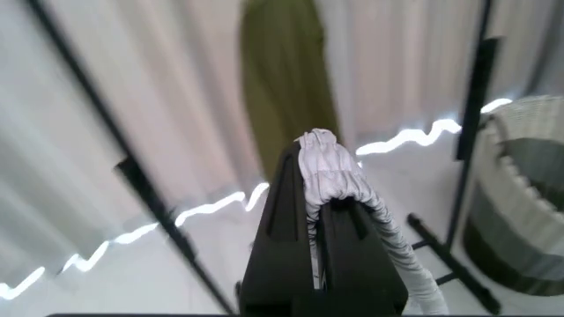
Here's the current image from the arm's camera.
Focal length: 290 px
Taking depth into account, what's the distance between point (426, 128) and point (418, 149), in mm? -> 151 millimeters.
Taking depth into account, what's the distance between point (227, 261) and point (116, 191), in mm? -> 562 millimeters.
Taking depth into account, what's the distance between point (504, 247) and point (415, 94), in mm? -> 875 millimeters.
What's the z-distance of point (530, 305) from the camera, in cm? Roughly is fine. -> 81 centimeters.
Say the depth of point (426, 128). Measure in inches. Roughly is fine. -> 59 inches.
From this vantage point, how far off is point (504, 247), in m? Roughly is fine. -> 0.76 meters.
